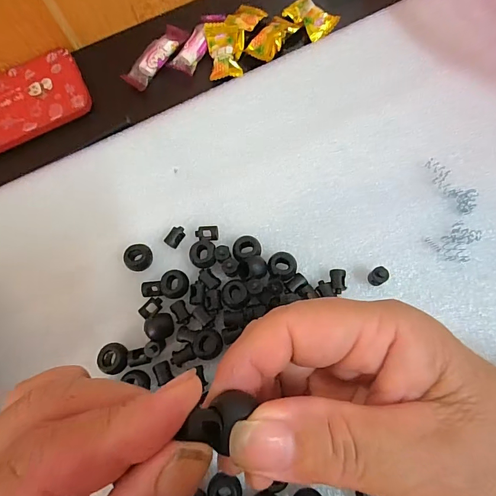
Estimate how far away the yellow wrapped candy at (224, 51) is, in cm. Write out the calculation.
Edges: (223, 22), (223, 78)
Physical span ≈ 4.5 cm
Span in the image = 78 − 22 = 56 px
Focal length ≈ 360 px
Distance = focal length × physical span ÷ span in the image = 360 × 4.5 ÷ 56 = 28.9 cm
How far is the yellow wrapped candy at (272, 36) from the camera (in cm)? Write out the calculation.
Edges: (287, 20), (254, 58)
Physical span ≈ 4.1 cm
Span in the image = √((287 − 254)² + (58 − 20)²) = 50 px
Distance = focal length × physical span ÷ span in the image = 360 × 4.1 ÷ 50 = 29.5 cm
